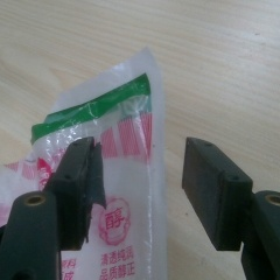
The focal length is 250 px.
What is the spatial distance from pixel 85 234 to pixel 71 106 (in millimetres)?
93

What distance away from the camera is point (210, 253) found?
0.140m

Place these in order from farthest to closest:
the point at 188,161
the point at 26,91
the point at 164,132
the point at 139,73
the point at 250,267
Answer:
the point at 26,91 > the point at 164,132 > the point at 139,73 > the point at 188,161 > the point at 250,267

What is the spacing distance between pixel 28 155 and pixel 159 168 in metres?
0.107

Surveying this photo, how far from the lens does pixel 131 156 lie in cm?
11.9

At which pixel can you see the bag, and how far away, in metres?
[126, 132], 0.124 metres

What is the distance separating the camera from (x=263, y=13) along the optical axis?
0.255 meters

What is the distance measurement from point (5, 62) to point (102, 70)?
0.101m

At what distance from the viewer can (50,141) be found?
14.0cm

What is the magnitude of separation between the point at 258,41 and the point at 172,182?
15.8 cm

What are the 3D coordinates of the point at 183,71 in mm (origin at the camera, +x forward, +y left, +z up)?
(217, -36, 57)

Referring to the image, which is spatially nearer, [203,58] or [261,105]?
[261,105]

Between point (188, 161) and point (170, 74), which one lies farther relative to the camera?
point (170, 74)

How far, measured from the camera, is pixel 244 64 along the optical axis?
0.218 metres

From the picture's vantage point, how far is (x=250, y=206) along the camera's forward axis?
7.3cm

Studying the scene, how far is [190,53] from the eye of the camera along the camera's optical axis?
0.751ft

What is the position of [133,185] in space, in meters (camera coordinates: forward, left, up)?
(0.113, 0.003, -0.021)

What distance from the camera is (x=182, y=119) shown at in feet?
0.622
